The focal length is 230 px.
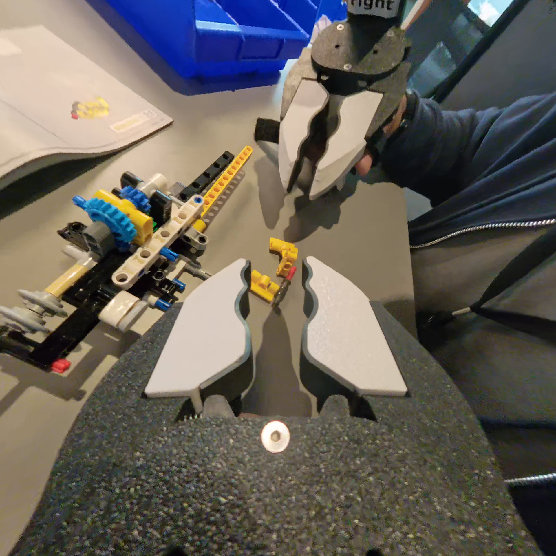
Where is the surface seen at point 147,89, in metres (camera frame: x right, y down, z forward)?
(-0.125, -0.181, 0.224)

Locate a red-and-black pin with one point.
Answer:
(284, 285)

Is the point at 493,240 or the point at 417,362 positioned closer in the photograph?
the point at 417,362

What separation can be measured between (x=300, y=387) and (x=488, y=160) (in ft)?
1.235

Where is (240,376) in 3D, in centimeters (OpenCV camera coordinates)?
(-1.1, 3.0, 7.2)

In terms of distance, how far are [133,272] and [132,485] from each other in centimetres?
9.5

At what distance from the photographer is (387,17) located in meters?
0.181

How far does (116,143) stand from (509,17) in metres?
0.815

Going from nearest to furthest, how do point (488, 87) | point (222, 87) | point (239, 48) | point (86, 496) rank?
point (86, 496), point (239, 48), point (222, 87), point (488, 87)

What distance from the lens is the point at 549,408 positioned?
14.8 cm

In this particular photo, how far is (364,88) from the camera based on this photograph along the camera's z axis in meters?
0.183

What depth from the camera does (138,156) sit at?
0.618 feet

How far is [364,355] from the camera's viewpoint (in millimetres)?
72

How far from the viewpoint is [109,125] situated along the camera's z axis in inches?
7.28

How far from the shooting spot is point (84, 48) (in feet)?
0.700

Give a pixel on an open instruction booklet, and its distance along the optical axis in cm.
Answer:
[60, 99], 17.6 cm

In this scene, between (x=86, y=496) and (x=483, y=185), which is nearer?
(x=86, y=496)

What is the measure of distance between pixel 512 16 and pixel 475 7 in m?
3.625

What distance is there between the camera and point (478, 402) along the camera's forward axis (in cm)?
17.9

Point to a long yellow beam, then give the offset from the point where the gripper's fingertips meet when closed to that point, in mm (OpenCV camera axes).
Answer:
(225, 180), offset (-42, -69, 45)
